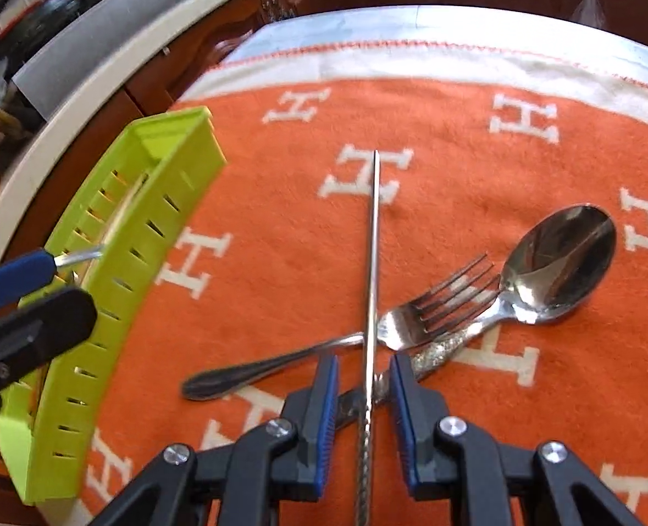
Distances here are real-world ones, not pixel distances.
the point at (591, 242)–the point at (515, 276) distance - 3.8 cm
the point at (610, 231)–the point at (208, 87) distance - 40.3 cm
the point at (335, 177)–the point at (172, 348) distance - 13.8 cm
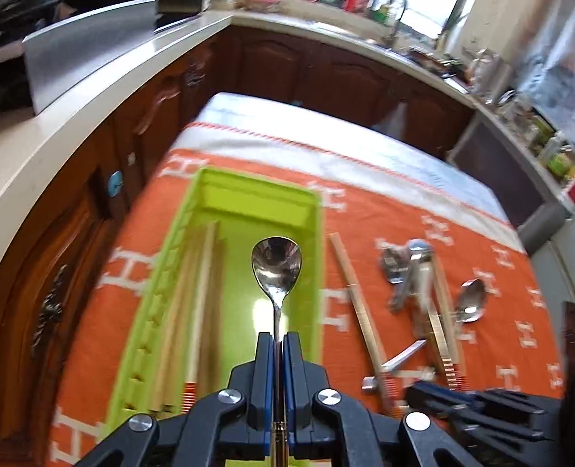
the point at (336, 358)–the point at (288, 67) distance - 106.9 cm
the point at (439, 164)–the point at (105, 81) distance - 61.9 cm
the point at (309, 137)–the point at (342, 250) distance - 22.6 cm
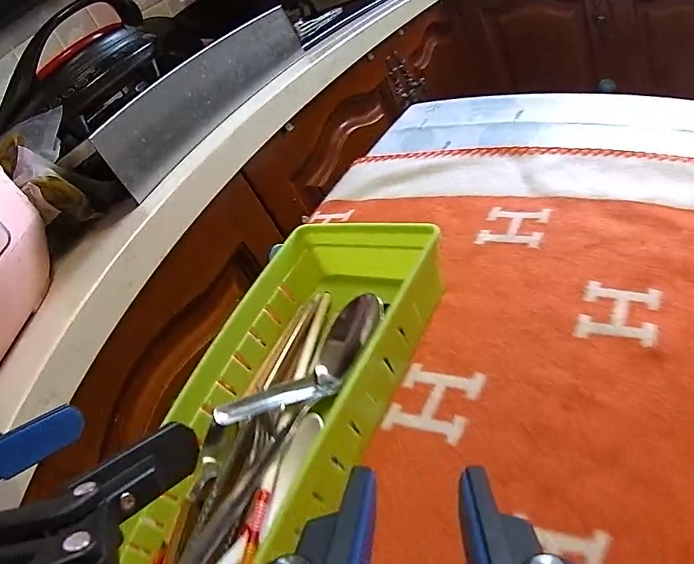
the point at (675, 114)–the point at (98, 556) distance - 52.2 cm
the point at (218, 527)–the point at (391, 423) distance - 11.6 cm
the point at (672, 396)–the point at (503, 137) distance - 31.2 cm
